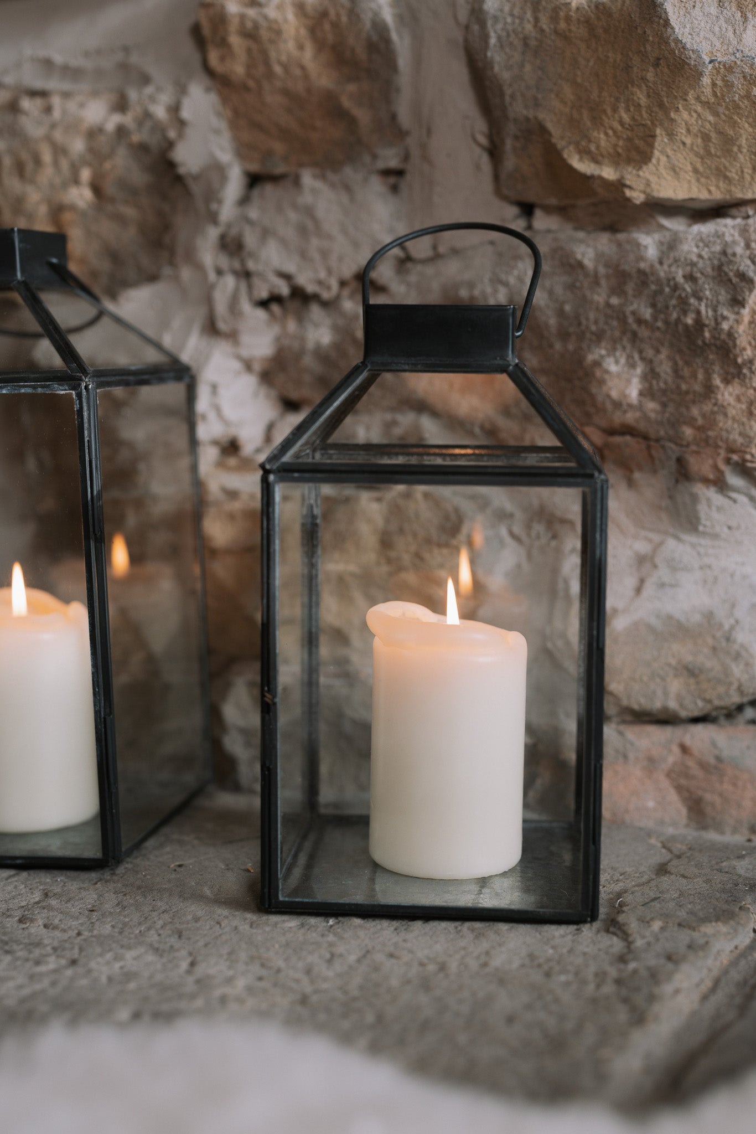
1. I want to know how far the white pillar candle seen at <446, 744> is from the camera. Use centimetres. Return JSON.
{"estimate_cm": 64.3}
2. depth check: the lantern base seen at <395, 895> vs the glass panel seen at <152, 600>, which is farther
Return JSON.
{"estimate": "glass panel"}
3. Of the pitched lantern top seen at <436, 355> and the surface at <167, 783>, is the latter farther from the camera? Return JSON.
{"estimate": true}
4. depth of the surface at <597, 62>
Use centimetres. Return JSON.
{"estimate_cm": 67.8}
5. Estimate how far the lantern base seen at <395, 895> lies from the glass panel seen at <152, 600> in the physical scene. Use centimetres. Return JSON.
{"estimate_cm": 21.5}
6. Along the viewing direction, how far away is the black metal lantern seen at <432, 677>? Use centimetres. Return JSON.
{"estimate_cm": 64.0}
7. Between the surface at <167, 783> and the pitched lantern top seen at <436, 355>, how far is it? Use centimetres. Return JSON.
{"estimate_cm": 27.1}
